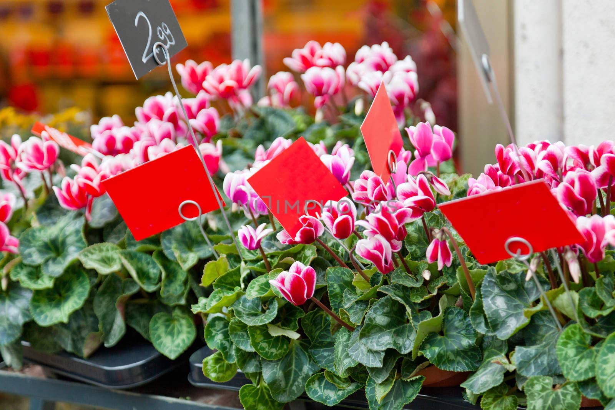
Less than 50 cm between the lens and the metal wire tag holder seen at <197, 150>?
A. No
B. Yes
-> A.
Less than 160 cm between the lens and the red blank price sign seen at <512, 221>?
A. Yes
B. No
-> A.
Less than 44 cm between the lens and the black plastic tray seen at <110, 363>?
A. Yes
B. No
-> B.
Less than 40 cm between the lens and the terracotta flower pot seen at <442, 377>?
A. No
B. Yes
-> A.
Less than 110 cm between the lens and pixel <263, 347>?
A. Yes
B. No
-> A.
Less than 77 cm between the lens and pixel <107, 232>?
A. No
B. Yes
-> A.
